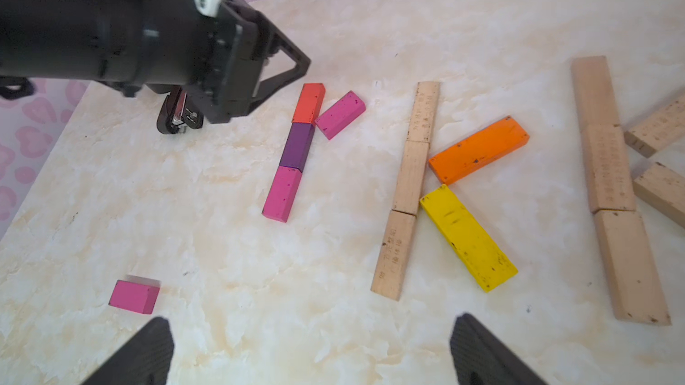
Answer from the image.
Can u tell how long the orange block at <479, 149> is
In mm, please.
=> roughly 92 mm
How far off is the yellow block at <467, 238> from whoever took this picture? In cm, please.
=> roughly 27.3 cm
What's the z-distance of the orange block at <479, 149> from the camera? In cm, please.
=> roughly 30.4 cm
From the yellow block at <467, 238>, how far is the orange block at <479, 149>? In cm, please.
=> roughly 8.5 cm
